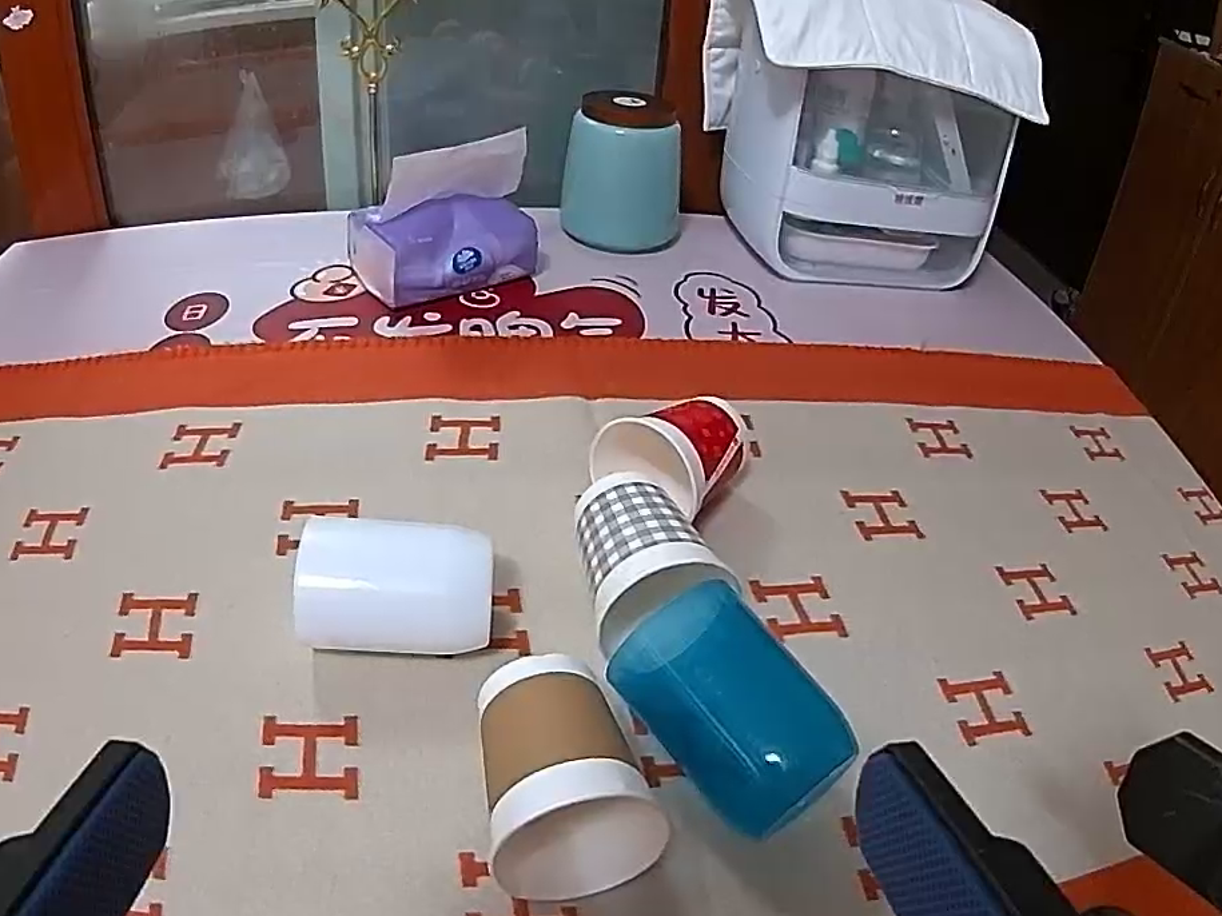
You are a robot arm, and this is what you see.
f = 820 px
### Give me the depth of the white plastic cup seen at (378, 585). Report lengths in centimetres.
Looks like 37.2 cm.

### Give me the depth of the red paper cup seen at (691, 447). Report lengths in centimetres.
Looks like 43.1 cm.

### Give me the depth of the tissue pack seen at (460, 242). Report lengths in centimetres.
Looks like 63.9 cm.

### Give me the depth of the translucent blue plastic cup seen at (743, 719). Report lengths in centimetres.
Looks like 32.2 cm.

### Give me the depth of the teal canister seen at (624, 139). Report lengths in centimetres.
Looks like 65.9 cm.

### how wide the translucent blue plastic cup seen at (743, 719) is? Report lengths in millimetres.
Around 66 mm, I'd say.

